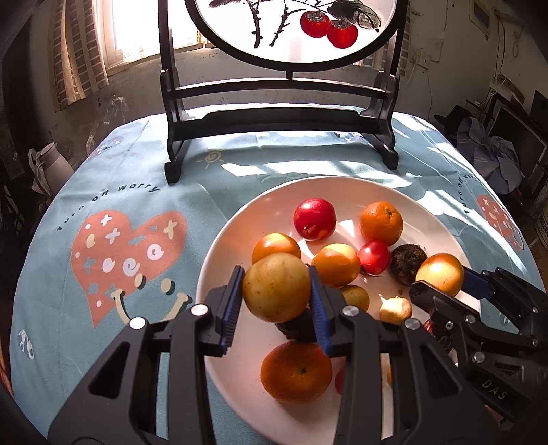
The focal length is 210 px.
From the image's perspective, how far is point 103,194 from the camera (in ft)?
0.754

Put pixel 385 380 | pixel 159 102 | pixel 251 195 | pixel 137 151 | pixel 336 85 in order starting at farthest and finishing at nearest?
pixel 159 102, pixel 137 151, pixel 336 85, pixel 251 195, pixel 385 380

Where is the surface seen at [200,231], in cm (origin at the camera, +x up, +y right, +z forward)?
(-1.5, -7.3, 20.1)

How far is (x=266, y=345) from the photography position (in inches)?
5.28

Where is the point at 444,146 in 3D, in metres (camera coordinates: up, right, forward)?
(0.170, 0.410, 0.360)

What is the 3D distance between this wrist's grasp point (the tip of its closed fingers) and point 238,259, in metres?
0.048

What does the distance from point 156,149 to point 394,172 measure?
40.9 cm

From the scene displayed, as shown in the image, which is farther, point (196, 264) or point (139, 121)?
point (139, 121)

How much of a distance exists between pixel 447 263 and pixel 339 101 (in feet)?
3.198

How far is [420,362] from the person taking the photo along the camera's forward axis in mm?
43

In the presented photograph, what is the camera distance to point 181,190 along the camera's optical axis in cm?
23.9

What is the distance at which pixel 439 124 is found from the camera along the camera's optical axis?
807mm

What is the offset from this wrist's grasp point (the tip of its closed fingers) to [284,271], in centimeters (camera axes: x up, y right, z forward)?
(0.8, 0.5, -3.1)

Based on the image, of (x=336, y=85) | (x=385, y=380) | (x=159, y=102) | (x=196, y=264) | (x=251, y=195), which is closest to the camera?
(x=385, y=380)

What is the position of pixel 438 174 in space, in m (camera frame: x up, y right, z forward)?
(0.076, 0.296, 0.287)

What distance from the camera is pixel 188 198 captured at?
0.746ft

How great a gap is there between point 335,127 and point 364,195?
0.158 m

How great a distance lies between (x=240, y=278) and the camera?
108 millimetres

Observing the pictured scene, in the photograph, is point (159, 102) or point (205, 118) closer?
point (205, 118)

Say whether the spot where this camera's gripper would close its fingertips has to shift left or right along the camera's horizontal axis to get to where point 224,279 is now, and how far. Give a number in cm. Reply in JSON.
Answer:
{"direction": "left", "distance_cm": 3.7}

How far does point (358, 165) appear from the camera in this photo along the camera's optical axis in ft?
0.947

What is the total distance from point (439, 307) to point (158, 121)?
1.795 feet

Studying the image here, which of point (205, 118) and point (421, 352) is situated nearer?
point (421, 352)

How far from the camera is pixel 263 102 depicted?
2.736ft

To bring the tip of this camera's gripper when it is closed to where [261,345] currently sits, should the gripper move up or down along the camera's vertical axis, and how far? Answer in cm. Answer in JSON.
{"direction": "down", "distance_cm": 6.0}

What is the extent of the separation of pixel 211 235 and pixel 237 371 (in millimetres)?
128

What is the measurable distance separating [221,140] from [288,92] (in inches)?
26.17
